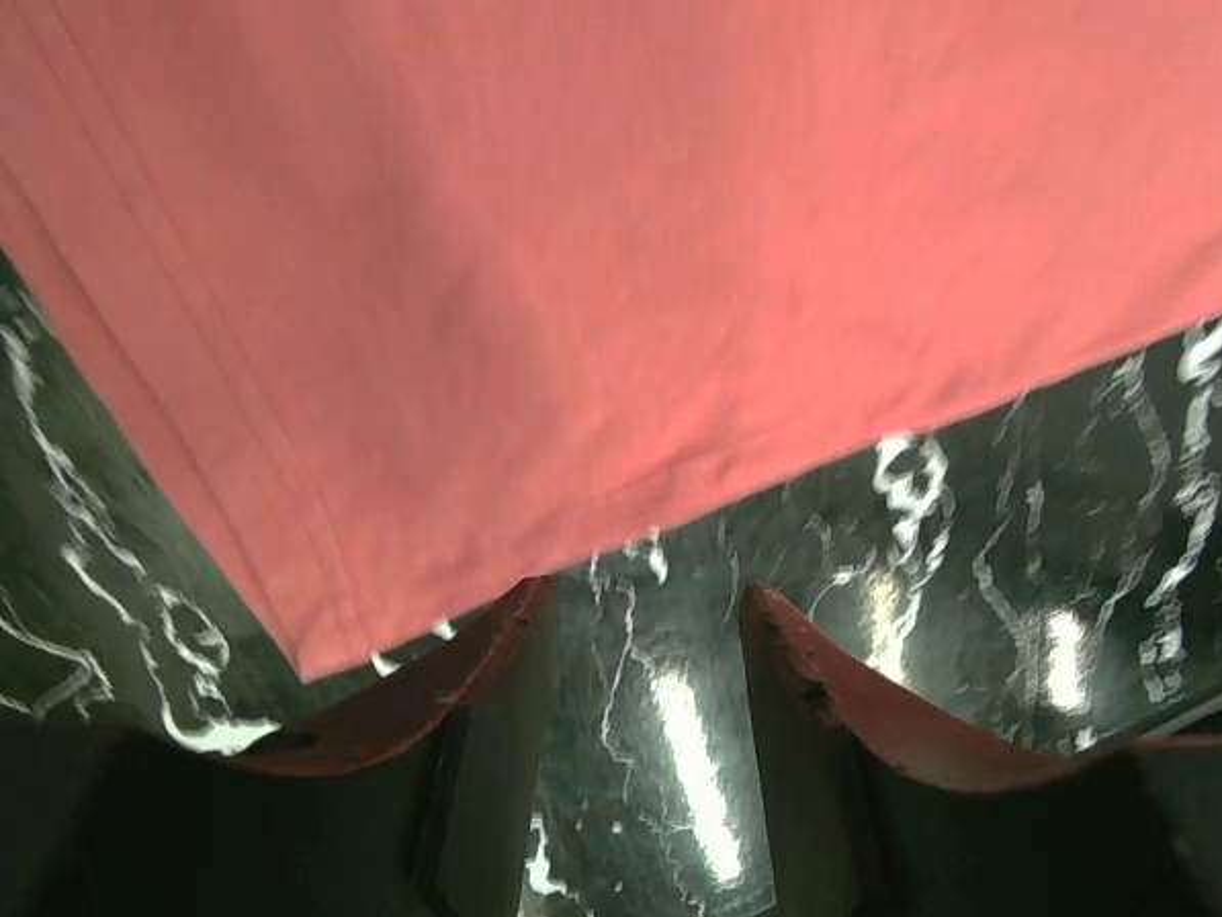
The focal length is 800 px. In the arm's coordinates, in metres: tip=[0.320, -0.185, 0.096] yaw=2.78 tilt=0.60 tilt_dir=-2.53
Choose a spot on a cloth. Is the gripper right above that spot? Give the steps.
Cloth: pixel (447, 295)
Spot straight below the gripper: (546, 467)
Offset right in the image ≈ -0.023 m
Offset up in the image ≈ 0.047 m
Image right, in the arm's axes = (cos(yaw), sin(yaw)) = (cos(2.78), sin(2.78)) = (-0.935, 0.354)
Image up, in the arm's axes = (-sin(yaw), cos(yaw)) = (-0.354, -0.935)
Move = offset right × image right + offset up × image up = -0.023 × (-0.935, 0.354) + 0.047 × (-0.354, -0.935) = (0.005, -0.052) m
Target = tip + move = (0.320, -0.185) + (0.005, -0.052) = (0.325, -0.237) m
Distance to move = √(0.005² + (-0.052)²) = 0.052 m
Lined up (within 0.02 m)? 0.052 ≥ 0.02, so no
